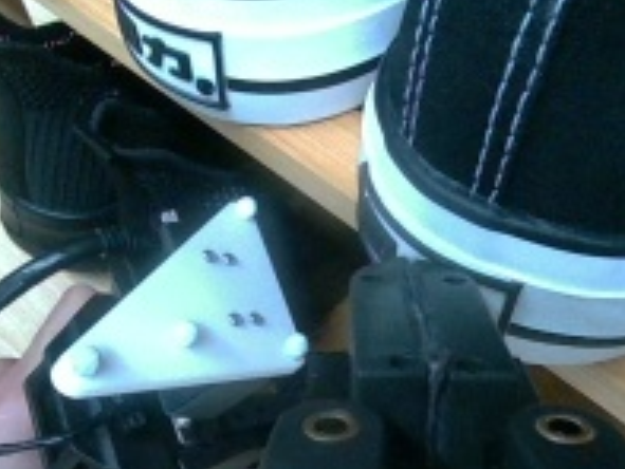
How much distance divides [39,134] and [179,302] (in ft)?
0.506

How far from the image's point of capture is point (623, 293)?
10.8 cm

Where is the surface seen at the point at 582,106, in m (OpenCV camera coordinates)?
(0.038, -0.018, 0.097)

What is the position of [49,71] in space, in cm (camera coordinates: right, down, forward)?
(-10.3, -6.3, 27.9)

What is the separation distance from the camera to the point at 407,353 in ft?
0.273

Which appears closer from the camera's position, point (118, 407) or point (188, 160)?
point (118, 407)

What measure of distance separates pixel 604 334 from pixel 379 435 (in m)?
0.061

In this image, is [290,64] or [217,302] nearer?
[290,64]

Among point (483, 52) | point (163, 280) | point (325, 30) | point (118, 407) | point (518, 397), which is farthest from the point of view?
point (118, 407)

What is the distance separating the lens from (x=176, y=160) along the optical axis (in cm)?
23.5

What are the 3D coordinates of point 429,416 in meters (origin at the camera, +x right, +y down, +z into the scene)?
(0.014, 0.021, 0.079)

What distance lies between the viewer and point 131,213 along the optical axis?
240 millimetres

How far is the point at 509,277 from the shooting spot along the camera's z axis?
0.304 ft

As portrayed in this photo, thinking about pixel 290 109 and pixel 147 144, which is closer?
pixel 290 109

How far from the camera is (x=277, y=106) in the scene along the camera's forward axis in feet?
0.473

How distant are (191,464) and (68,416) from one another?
0.040m

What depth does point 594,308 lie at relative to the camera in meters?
0.111

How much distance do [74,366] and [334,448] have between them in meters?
0.095

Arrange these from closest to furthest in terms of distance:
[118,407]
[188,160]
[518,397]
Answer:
[518,397] < [118,407] < [188,160]

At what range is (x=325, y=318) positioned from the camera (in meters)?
0.330

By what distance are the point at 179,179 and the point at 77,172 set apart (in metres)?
0.091

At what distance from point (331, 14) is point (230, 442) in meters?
0.145

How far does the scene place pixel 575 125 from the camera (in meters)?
0.099
